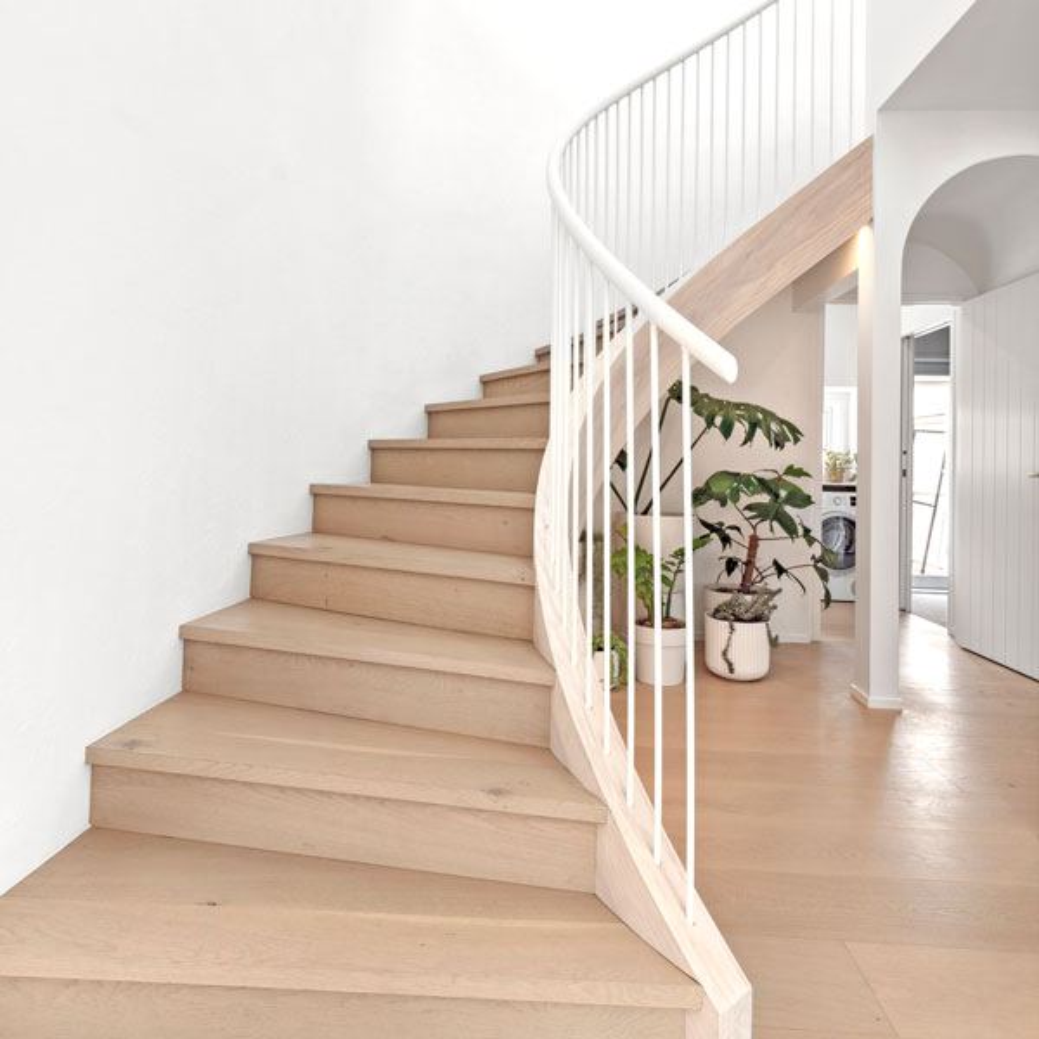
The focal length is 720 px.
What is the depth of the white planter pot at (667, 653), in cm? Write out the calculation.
Edges: (663, 625), (663, 687)
Physical span ≈ 26.4 cm
Span in the image = 687 − 625 = 62 px
Distance = focal length × physical span ÷ span in the image = 720 × 26.4 ÷ 62 = 306.6 cm
